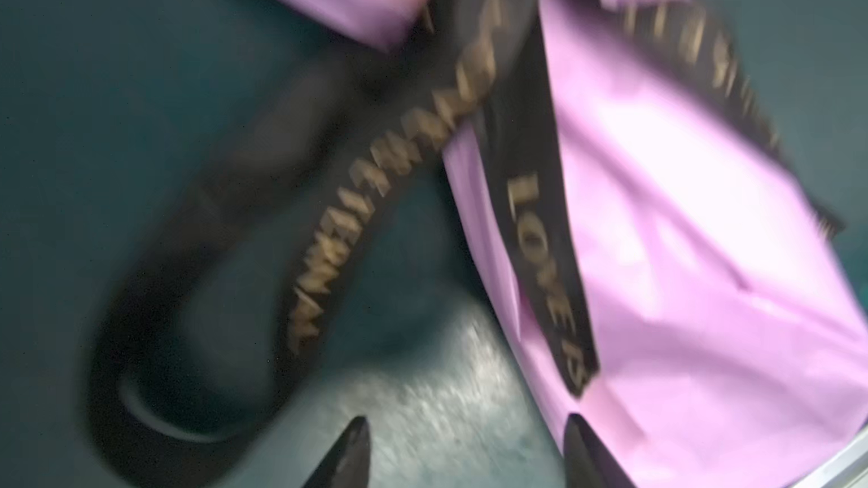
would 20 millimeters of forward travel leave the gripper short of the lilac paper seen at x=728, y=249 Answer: yes
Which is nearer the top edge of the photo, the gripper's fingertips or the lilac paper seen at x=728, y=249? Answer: the lilac paper seen at x=728, y=249
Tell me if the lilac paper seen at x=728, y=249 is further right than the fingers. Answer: yes
